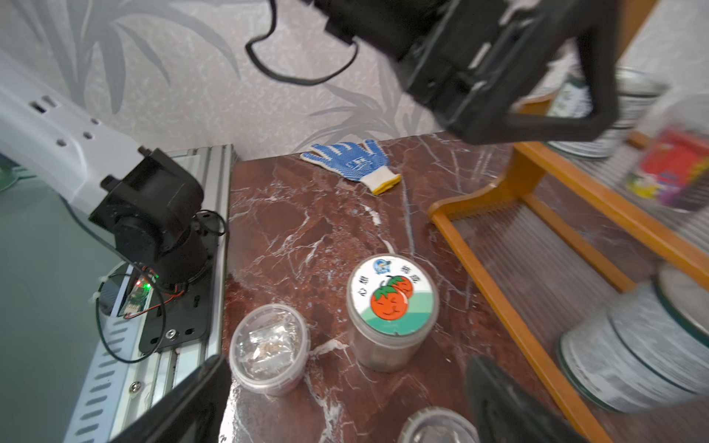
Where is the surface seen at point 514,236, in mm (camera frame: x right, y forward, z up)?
(262, 388, -19)

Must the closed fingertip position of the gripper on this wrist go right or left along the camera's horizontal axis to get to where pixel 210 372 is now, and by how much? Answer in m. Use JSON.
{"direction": "left", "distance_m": 0.046}

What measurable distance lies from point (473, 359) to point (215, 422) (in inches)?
3.65

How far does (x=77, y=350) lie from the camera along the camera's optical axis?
274 mm

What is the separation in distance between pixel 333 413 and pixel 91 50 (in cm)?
62.1

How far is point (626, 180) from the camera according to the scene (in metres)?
0.219

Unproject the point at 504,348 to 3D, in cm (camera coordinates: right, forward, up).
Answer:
(17.9, 28.1, -13.2)

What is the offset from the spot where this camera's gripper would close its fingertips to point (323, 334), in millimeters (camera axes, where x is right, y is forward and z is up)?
(-28, 195, -71)

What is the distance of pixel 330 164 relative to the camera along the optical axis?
507mm

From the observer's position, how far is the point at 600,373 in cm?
21.8

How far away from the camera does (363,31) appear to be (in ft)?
0.427

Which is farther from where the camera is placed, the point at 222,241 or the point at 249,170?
the point at 249,170

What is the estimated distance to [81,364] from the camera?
265mm

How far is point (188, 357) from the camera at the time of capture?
27.4 centimetres

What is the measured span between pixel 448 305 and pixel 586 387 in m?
0.134

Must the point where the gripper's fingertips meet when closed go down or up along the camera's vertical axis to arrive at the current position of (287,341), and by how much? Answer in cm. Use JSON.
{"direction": "down", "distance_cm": 4.9}

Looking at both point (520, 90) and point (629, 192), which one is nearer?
point (520, 90)

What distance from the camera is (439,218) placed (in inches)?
14.94

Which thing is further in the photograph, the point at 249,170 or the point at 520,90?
the point at 249,170

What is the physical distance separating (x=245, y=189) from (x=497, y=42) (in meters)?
0.440

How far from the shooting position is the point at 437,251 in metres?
0.370

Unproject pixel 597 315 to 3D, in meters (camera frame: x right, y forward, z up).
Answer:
(0.231, 0.229, -0.079)

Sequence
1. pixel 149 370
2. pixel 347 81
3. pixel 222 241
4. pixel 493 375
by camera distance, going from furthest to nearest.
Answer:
pixel 347 81, pixel 222 241, pixel 149 370, pixel 493 375

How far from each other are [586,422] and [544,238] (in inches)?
9.36

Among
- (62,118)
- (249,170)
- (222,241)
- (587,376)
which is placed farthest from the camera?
(249,170)

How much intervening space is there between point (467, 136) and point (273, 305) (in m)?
0.212

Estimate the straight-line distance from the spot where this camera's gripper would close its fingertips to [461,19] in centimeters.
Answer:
13.6
